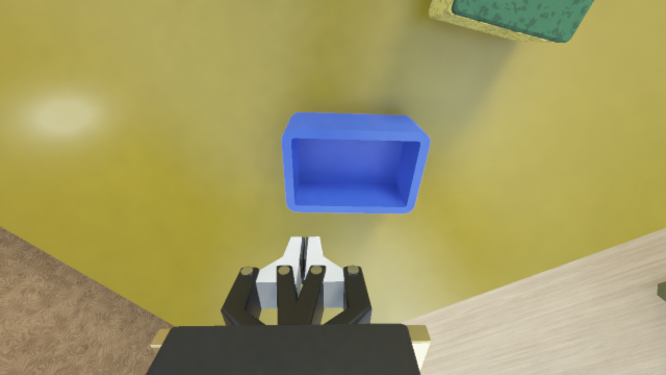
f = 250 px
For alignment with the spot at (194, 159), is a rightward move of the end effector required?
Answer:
no
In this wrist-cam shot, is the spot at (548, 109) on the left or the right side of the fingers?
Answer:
right
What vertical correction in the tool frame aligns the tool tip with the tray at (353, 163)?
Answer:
up: 0.008 m
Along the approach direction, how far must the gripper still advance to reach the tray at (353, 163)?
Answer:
0.088 m
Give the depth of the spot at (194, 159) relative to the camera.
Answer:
0.201 m
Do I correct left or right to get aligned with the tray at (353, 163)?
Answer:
right
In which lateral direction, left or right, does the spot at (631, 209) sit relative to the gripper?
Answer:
right
